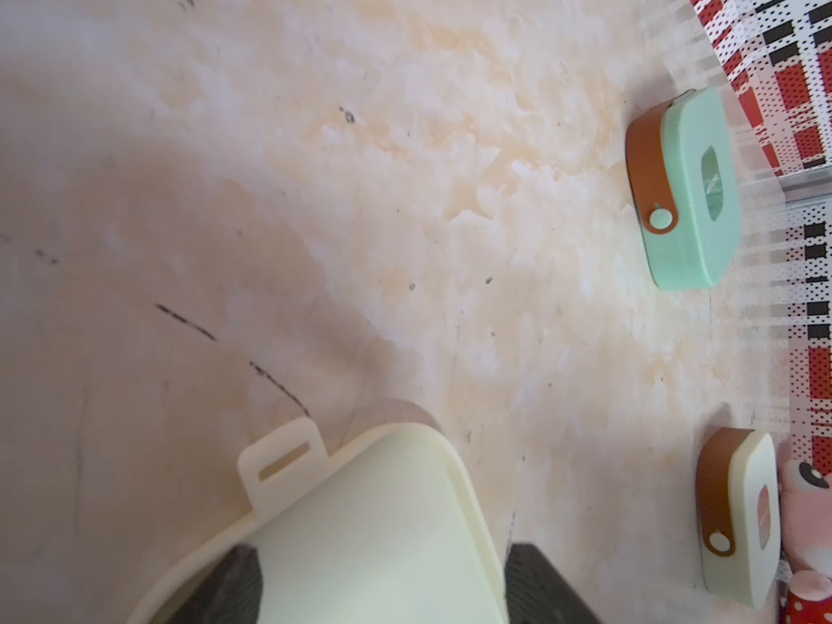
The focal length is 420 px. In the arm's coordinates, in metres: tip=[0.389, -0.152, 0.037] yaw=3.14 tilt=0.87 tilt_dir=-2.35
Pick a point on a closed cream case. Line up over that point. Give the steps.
Closed cream case: at (737, 516)
Where the gripper would land: (327, 539)
Gap right in the picture: about 0.310 m
Gap up in the picture: about -0.049 m (measured in the arm's xy plane; from this camera angle, the point appears above the landing spot)
Picture right, in the arm's axes = (cos(yaw), sin(yaw)) = (cos(3.14), sin(3.14)) = (-1.000, 0.002)
Picture up, in the arm's axes = (-sin(yaw), cos(yaw)) = (-0.002, -1.000)
Move = gap right * picture right + gap up * picture up = 0.310 * (-1.000, 0.002) + (-0.049) * (-0.002, -1.000) = (-0.310, 0.050) m
New position = tip + move = (0.389, -0.152) + (-0.310, 0.050) = (0.079, -0.102) m
Length of the move = sqrt((-0.310)^2 + 0.050^2) = 0.314 m
Lined up before the move (within 0.02 m)? 0.314 >= 0.02, so no
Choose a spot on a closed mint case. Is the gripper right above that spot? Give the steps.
Closed mint case: at (690, 198)
Where the gripper would land: (327, 539)
Gap right in the picture: about 0.213 m
Gap up in the picture: about 0.131 m
Picture right, in the arm's axes = (cos(yaw), sin(yaw)) = (cos(3.14), sin(3.14)) = (-1.000, 0.002)
Picture up, in the arm's axes = (-sin(yaw), cos(yaw)) = (-0.002, -1.000)
Move = gap right * picture right + gap up * picture up = 0.213 * (-1.000, 0.002) + 0.131 * (-0.002, -1.000) = (-0.213, -0.131) m
New position = tip + move = (0.389, -0.152) + (-0.213, -0.131) = (0.176, -0.283) m
Length of the move = sqrt((-0.213)^2 + (-0.131)^2) = 0.250 m
Lined up (within 0.02 m)? 0.250 >= 0.02, so no
